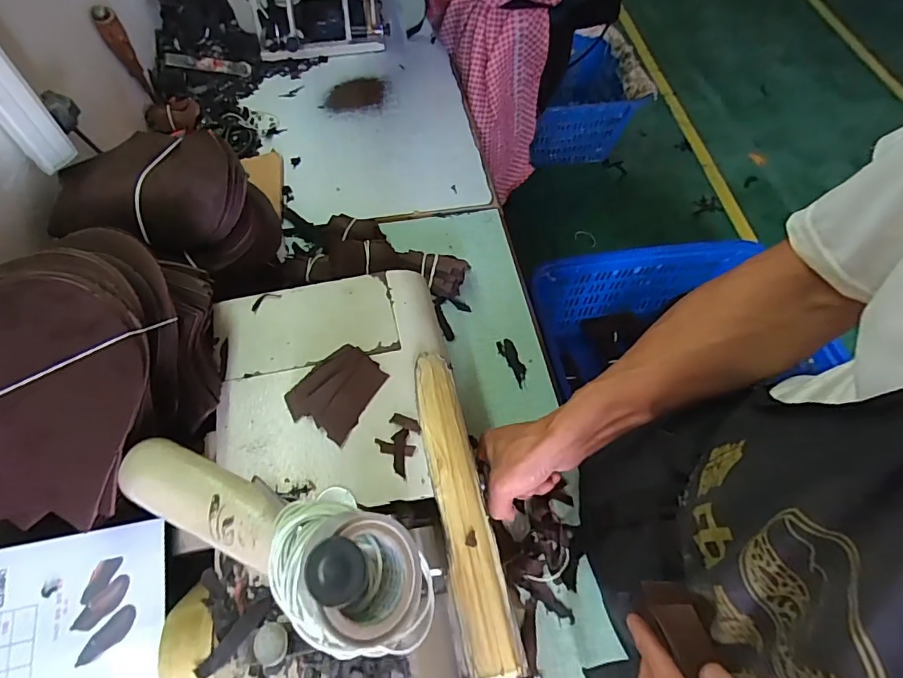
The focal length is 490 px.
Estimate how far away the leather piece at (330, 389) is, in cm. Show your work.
Edge pixels: (348, 344), (296, 422)
Actual size ≈ 8.4 cm
Apparent size = √((348 − 296)² + (422 − 344)²) = 94 px
Distance = focal length × actual size ÷ apparent size = 490 × 8.4 ÷ 94 = 43.8 cm
